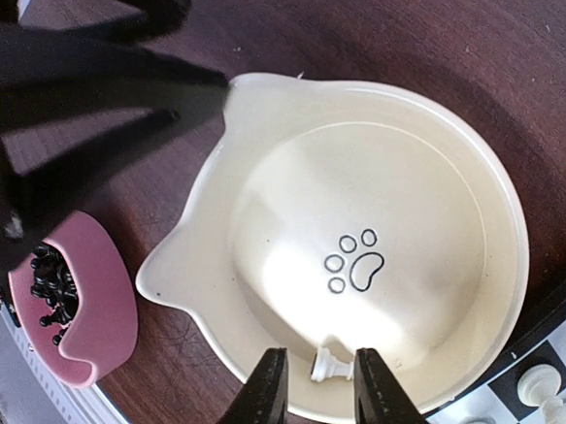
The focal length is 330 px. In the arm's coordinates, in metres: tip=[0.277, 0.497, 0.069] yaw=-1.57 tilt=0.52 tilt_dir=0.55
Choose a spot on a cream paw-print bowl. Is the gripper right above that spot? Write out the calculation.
Cream paw-print bowl: pixel (352, 220)
Going straight down, the gripper lands at: (349, 318)
Offset right in the picture ≈ 0.002 m
Offset up in the picture ≈ 0.042 m
Picture right, in the arm's axes = (cos(yaw), sin(yaw)) = (cos(-1.57), sin(-1.57)) = (0.001, -1.000)
Picture up, in the arm's axes = (-sin(yaw), cos(yaw)) = (1.000, 0.001)
Move = offset right × picture right + offset up × picture up = 0.002 × (0.001, -1.000) + 0.042 × (1.000, 0.001) = (0.042, -0.002) m
Target = tip + move = (0.277, 0.497) + (0.042, -0.002) = (0.319, 0.495) m
Distance to move = √(0.042² + (-0.002)²) = 0.042 m
Lined up (within 0.02 m)? 0.042 ≥ 0.02, so no
